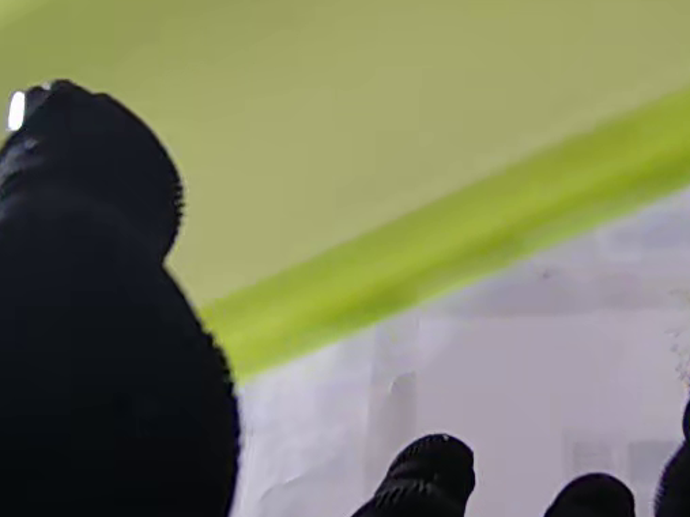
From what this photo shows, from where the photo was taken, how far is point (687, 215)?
0.675m

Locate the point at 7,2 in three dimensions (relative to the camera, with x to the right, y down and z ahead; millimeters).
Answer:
(-98, -77, 240)

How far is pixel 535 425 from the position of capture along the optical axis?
2.201 feet

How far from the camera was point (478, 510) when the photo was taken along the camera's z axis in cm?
66.0

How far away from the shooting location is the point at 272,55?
17.5cm

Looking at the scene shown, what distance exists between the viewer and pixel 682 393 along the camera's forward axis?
0.635m

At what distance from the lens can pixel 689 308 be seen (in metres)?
0.652

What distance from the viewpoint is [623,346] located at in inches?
26.29

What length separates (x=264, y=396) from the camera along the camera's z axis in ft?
2.546

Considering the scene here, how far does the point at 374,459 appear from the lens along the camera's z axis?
0.704m
